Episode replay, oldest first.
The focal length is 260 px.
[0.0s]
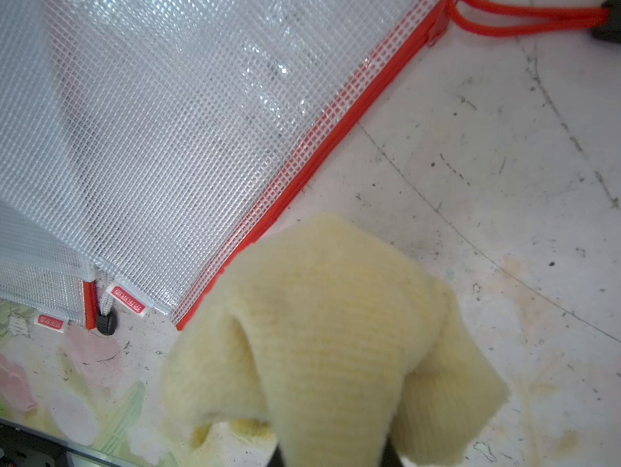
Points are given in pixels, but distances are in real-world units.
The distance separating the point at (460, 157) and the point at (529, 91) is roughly 37 millimetres.
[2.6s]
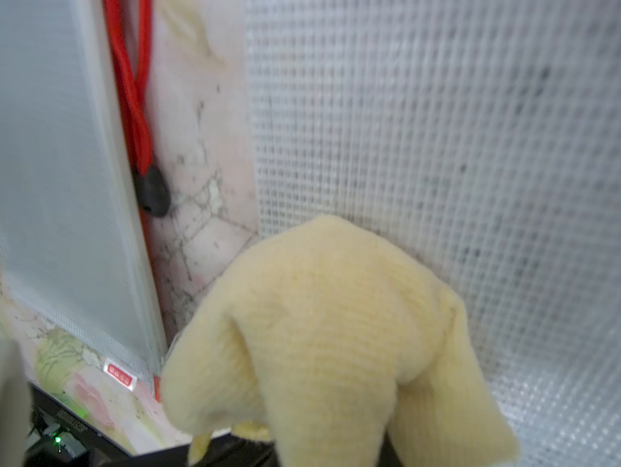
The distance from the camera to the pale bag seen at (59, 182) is 142 millimetres.
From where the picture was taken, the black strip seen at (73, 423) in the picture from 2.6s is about 298 millimetres away.
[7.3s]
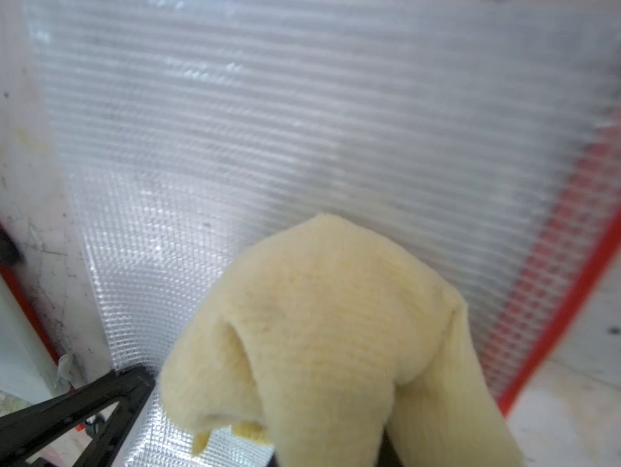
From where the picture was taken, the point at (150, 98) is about 92 millimetres away.
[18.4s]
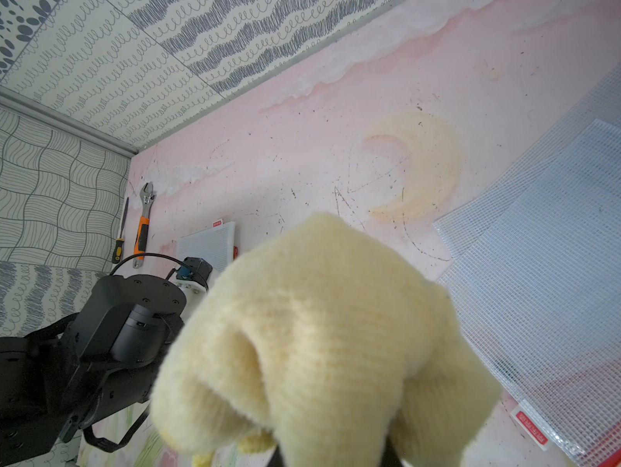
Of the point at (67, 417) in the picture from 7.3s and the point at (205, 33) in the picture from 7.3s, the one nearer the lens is the point at (205, 33) in the picture from 7.3s.
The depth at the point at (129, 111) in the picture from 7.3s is 97 millimetres.
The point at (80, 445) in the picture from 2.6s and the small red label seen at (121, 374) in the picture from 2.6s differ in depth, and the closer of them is the small red label seen at (121, 374) in the picture from 2.6s.
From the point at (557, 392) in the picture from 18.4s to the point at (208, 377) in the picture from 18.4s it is 306 millimetres.
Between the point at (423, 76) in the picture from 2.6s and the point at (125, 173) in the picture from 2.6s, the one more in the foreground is the point at (423, 76) in the picture from 2.6s.
